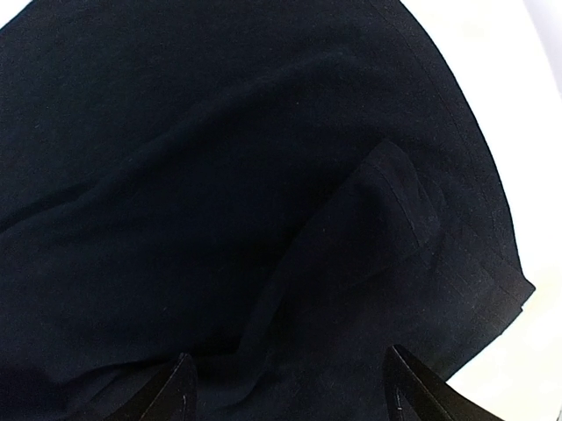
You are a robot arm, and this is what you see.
<question>Now determine: the spot at pixel (x=421, y=93) or the spot at pixel (x=176, y=331), which is farther from the camera?</question>
<answer>My answer is the spot at pixel (x=421, y=93).</answer>
<question>I need to know: is the spot at pixel (x=87, y=382) over 5 cm from the camera? Return a boolean.</question>
<answer>true</answer>
<question>What depth would a depth sensor at the camera report for the spot at pixel (x=176, y=70)? [cm]</question>
<answer>Around 12.1 cm.</answer>
<question>From the camera, how far is the spot at pixel (x=28, y=177)? [cm]</question>
<answer>Close to 10.9 cm.</answer>
<question>please estimate depth for the spot at pixel (x=411, y=210)
[cm]</question>
<answer>12.5 cm.</answer>
<question>Please estimate how far the spot at pixel (x=421, y=93) lies from the spot at pixel (x=176, y=331). [cm]</question>
<answer>~16.4 cm</answer>
